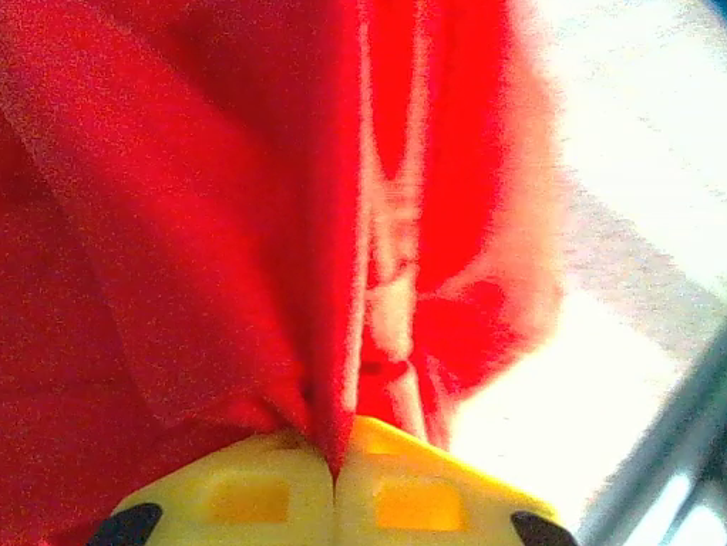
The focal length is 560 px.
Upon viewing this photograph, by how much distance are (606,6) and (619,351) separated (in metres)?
0.285

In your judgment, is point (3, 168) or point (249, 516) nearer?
point (249, 516)

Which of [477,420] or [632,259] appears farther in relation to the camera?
[632,259]

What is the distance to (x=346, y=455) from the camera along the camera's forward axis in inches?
3.05

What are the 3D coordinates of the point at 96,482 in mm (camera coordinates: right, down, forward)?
(-72, 56, 145)

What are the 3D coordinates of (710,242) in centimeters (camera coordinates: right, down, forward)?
(23.3, -2.1, 38.5)

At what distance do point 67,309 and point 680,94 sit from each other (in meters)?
0.457

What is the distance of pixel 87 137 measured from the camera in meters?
0.103

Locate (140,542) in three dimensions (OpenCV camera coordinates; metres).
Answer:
(-0.023, 0.028, 0.058)

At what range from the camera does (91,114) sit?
0.344 feet

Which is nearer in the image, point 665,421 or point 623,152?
point 665,421

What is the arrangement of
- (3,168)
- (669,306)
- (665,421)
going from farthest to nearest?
(669,306) → (665,421) → (3,168)

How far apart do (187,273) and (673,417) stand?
307 mm

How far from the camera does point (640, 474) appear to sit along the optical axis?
29.2cm

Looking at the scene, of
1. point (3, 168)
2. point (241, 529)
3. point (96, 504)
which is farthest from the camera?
point (3, 168)

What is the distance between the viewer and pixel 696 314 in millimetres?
354

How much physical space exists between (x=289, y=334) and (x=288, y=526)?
3.6cm

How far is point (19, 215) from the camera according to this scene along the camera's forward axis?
177 mm

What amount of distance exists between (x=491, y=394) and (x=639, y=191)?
0.194 m

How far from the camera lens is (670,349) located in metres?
0.333

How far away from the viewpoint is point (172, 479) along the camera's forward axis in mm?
70

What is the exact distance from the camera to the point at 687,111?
0.431 m

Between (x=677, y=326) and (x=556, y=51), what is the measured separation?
0.650ft
